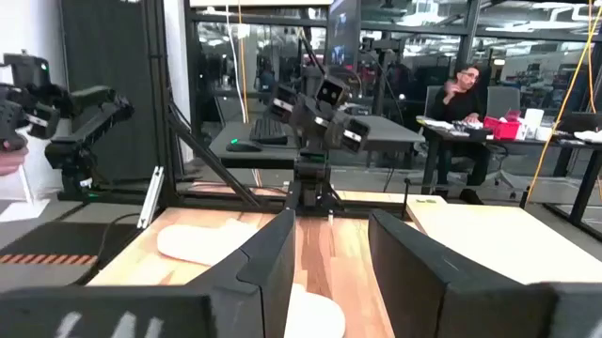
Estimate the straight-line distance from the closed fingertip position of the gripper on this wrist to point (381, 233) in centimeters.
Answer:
2.3

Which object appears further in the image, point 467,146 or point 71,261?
point 467,146

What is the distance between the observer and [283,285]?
80 mm

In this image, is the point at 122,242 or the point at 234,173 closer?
the point at 122,242

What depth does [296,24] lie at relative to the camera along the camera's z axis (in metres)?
3.388

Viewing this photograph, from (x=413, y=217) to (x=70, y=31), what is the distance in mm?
3169

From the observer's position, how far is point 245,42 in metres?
3.430

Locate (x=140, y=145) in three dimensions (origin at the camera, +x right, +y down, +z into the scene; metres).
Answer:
(-1.612, -0.248, 2.935)

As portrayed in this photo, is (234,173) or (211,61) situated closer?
(234,173)

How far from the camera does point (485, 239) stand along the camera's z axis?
1.342 feet

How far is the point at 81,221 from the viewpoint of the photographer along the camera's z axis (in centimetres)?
68.9

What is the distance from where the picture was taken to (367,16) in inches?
136.75

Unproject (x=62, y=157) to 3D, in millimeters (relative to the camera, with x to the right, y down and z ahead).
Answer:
(-603, -33, 743)

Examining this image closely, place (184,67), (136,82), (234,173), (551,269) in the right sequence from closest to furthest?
(551,269), (234,173), (136,82), (184,67)

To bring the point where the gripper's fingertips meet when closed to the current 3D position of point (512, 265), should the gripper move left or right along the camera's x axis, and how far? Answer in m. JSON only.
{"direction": "right", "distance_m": 0.231}

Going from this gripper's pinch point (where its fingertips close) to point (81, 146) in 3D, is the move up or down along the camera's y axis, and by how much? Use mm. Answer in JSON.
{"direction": "up", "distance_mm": 78}

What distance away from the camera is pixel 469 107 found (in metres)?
2.958

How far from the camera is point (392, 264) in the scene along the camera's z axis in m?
0.083

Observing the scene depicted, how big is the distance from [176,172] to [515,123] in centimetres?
252.8

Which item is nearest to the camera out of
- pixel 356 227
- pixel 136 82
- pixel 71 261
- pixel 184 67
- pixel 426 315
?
pixel 426 315

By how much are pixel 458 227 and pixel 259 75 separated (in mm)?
3382

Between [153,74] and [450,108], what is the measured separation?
2.948m

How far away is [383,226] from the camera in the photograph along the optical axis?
0.088 metres

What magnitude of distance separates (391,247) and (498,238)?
418mm

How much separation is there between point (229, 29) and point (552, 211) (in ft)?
12.902

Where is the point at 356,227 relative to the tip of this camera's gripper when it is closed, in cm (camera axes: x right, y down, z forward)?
(11.1, 12.0, 62.6)

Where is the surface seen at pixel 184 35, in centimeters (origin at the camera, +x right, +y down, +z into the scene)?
(-135.5, -150.7, 335.9)
